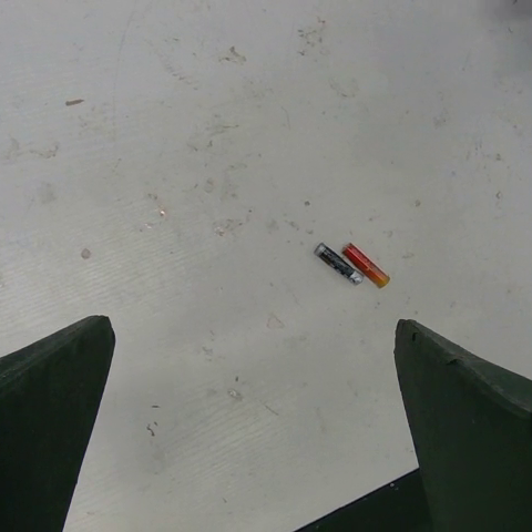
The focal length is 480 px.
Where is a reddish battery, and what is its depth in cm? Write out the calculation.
Position in the image: (355, 255)
Opposite edges: (344, 246), (385, 284)
Apparent size = √((385 - 344)² + (284 - 246)²) = 56 px
Real size ≈ 4.3 cm
Depth = focal length × real size / apparent size = 480 × 4.3 / 56 = 36.9 cm
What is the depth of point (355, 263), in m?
0.370
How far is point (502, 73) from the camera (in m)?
0.423
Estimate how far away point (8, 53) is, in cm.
33.6
